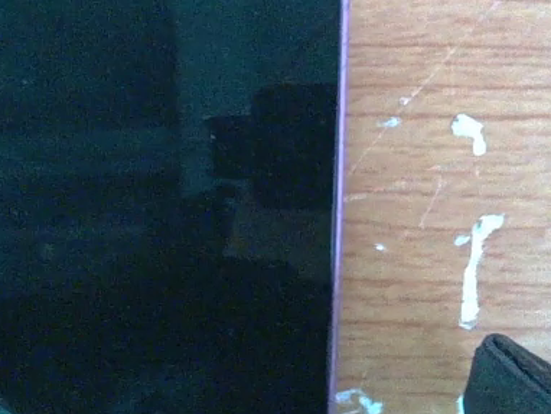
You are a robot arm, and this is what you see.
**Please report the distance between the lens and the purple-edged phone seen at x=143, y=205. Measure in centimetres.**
Estimated at 9.8 centimetres.

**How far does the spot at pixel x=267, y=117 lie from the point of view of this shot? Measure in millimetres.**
I'd estimate 97 millimetres.

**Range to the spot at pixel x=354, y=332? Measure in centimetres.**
It's 10.6 centimetres away.

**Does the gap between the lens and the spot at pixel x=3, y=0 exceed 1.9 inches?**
yes

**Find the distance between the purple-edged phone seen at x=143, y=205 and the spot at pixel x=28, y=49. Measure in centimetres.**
Roughly 3.5 centimetres in a straight line.

